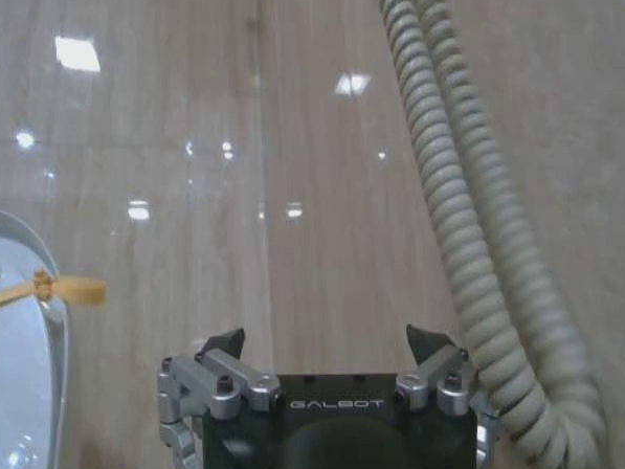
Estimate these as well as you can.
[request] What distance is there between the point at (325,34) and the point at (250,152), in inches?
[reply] Approximately 19.3 inches.
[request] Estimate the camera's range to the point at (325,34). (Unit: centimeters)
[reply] Its depth is about 41.4 centimeters.
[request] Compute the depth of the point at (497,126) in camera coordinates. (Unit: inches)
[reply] Estimated at 6.6 inches.
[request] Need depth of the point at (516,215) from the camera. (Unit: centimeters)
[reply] Roughly 15.2 centimeters.
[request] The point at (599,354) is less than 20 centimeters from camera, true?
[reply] yep
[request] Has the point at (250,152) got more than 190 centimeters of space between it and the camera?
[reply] nope
